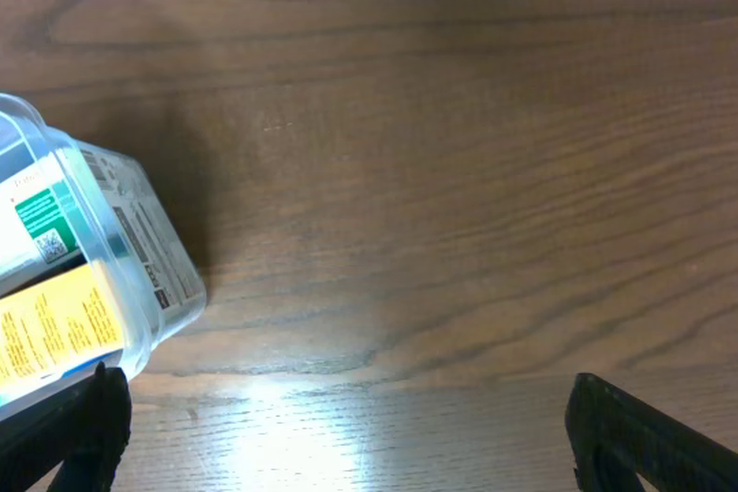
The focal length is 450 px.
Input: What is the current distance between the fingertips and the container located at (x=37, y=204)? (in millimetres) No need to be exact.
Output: 174
